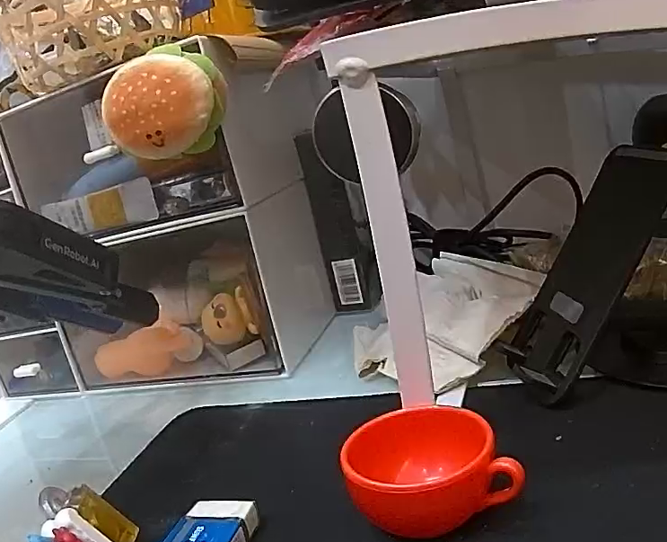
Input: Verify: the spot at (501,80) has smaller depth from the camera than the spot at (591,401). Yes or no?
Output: no
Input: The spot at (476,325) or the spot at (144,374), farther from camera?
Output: the spot at (144,374)
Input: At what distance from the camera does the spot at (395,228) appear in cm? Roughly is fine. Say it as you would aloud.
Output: twenty-one centimetres
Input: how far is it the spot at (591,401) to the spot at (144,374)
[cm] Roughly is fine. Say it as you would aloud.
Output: twenty-six centimetres
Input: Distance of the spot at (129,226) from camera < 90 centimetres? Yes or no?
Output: yes
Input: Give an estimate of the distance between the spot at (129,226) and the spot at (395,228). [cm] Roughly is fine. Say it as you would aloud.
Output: twenty centimetres
